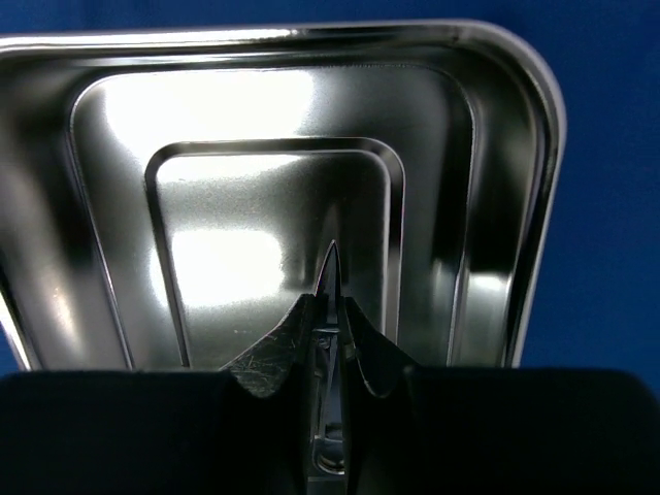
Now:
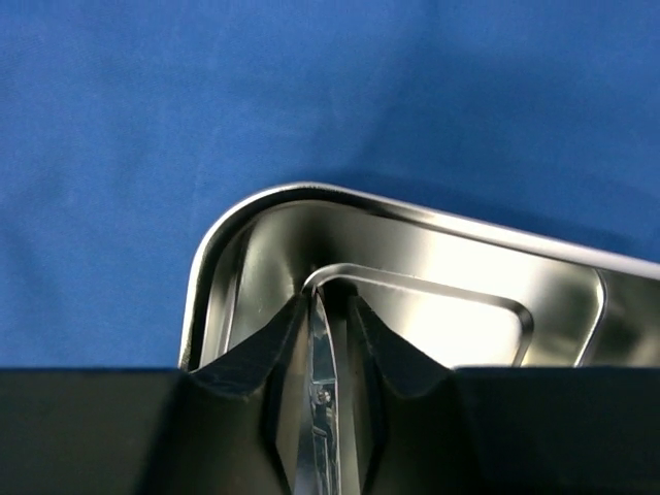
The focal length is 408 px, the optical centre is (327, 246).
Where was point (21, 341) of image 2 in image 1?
out of view
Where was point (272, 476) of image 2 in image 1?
on the gripper
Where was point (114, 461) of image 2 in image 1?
on the gripper
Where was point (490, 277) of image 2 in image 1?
[280, 114]
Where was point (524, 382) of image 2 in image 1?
on the gripper
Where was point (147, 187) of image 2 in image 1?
out of view
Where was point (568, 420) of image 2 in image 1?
on the gripper
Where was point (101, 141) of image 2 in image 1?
out of view
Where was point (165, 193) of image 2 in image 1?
out of view
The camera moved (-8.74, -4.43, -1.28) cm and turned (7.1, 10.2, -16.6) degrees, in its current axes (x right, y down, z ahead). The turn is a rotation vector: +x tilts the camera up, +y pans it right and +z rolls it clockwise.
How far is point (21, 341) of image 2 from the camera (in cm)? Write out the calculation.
Same point in image 1: out of view, so can't triangulate
Depth by eye ≈ 14.7 cm
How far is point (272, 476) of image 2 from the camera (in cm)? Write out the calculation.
Same point in image 1: it moves with the camera, so can't triangulate
Depth by eye ≈ 7.0 cm
